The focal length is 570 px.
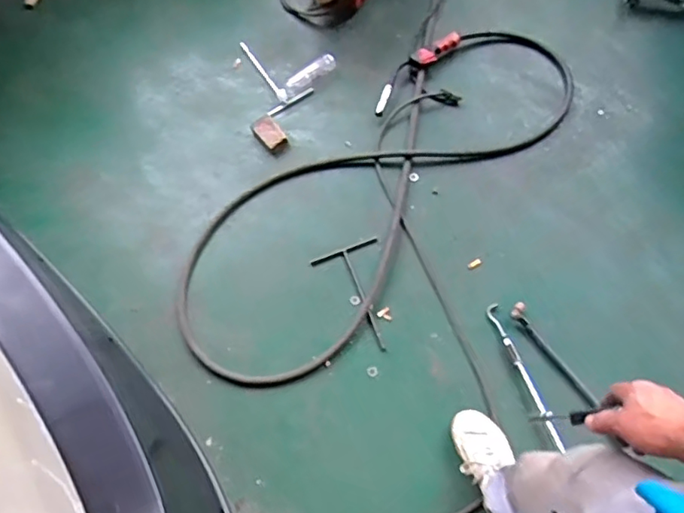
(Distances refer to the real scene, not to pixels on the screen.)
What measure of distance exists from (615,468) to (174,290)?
3.943ft

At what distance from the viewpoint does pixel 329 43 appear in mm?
2016

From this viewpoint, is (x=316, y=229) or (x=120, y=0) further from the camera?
(x=120, y=0)

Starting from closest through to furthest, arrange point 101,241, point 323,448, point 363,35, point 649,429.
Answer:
point 649,429 → point 323,448 → point 101,241 → point 363,35

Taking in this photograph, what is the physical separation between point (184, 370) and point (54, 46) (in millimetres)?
1387

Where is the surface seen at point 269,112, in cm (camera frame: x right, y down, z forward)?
(-22.8, -45.1, 179.9)

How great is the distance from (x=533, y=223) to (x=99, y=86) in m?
1.493

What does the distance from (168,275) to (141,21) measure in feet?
3.551

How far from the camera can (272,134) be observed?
5.584 ft

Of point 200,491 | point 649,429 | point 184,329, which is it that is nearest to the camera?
point 649,429

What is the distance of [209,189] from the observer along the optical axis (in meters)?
1.695

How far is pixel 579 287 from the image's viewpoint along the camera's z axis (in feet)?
4.753

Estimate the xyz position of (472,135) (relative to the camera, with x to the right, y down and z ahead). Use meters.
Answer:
(0.395, -0.366, 1.743)

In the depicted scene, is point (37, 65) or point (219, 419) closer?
point (219, 419)

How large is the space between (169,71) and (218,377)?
1.110 meters

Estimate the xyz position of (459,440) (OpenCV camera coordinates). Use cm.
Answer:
(25.7, 40.3, 126.0)

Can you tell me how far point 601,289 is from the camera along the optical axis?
4.732 ft

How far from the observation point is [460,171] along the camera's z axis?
1.613 meters

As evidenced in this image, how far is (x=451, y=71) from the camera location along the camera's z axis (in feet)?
6.173

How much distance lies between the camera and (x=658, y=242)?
1412 mm

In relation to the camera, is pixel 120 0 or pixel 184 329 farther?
pixel 120 0

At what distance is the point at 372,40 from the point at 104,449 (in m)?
1.682

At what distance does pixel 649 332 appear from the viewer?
1406mm
